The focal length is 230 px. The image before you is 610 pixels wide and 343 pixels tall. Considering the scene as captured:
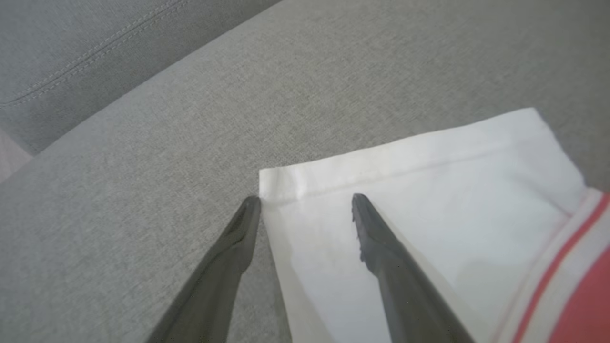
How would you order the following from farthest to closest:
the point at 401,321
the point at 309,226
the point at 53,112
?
the point at 53,112 > the point at 309,226 > the point at 401,321

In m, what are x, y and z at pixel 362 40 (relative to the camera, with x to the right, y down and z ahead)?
(0.036, -0.090, 0.146)

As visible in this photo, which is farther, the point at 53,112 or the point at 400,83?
the point at 53,112

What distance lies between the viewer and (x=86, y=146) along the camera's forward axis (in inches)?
5.74

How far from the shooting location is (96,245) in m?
0.114

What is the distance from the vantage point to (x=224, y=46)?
0.165 metres

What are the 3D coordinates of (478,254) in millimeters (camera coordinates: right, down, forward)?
(72, 30, 94)

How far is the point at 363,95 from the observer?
0.426 ft

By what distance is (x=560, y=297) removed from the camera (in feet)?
0.281

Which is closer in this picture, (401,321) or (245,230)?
(401,321)

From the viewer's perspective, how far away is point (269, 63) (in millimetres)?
147

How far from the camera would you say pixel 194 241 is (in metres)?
0.109

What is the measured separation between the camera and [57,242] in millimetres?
118

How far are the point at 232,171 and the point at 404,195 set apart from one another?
3.35 inches

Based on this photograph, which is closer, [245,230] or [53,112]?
[245,230]

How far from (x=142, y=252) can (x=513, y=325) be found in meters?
0.162

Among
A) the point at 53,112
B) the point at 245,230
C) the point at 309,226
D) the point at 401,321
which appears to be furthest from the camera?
the point at 53,112

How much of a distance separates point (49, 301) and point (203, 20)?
28.0 cm

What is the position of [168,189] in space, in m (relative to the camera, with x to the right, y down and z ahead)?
(-0.072, 0.004, 0.121)

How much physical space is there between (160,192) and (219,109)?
0.057 meters

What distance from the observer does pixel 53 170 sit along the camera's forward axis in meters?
0.140

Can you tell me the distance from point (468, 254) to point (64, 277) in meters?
0.190

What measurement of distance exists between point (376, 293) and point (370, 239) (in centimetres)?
3.0
